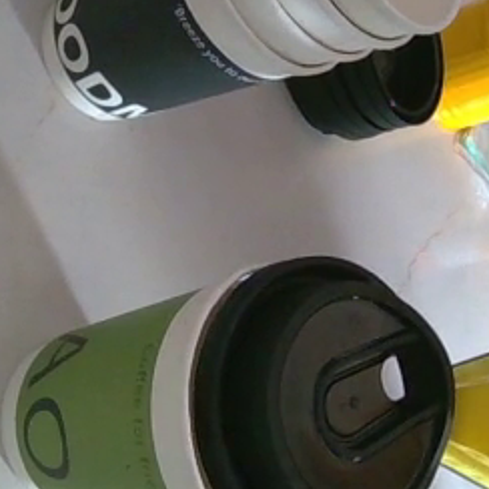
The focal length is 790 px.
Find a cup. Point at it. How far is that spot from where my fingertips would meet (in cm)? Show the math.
Where the fingertips would meet: at (248, 484), depth ≈ 9.4 cm
Cup: at (263, 413), depth ≈ 20.2 cm
Ahead = object depth − fingertip depth = 20.2 − 9.4 = 10.8 cm
Right of the fingertips ≈ 0.6 cm
Down from the fingertips ≈ 2.2 cm
Straight-line distance = √(ahead² + right² + down²) = √(10.8² + 0.6² + 2.2²) = 11.0 cm
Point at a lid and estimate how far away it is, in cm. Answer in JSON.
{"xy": [321, 453], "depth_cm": 21.0}
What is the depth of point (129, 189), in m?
0.356
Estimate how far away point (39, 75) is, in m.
0.332
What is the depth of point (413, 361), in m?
0.242
